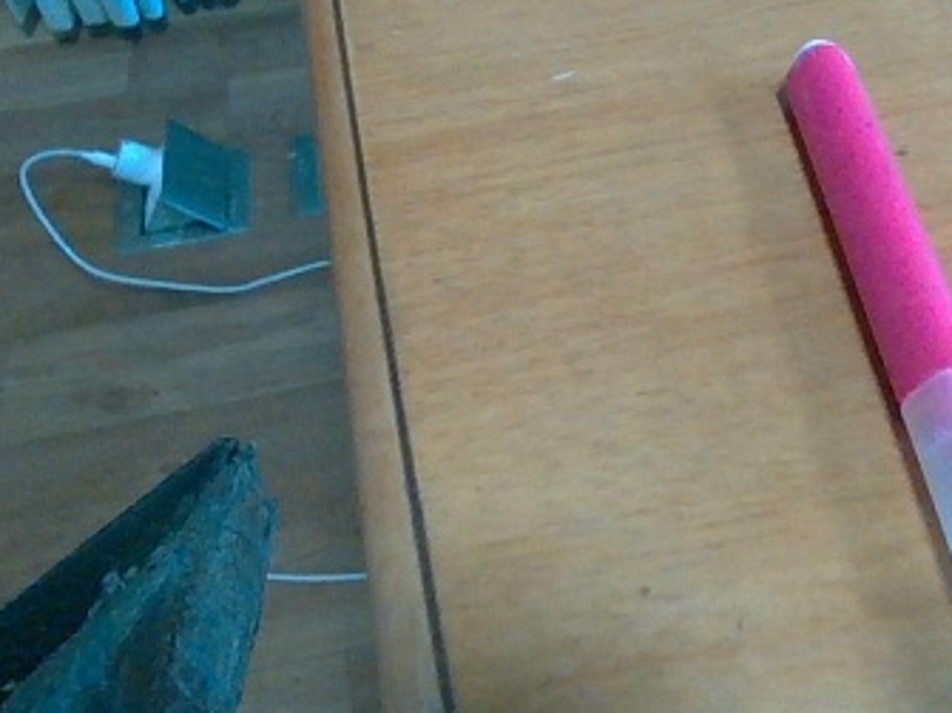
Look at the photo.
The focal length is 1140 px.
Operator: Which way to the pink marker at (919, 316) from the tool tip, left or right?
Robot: Going by the photo, right.
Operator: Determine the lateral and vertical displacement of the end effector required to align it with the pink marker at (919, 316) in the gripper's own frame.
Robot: You'd move 4.6 centimetres right and 3.8 centimetres down.
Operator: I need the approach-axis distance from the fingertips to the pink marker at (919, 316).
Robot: 8.8 centimetres forward.
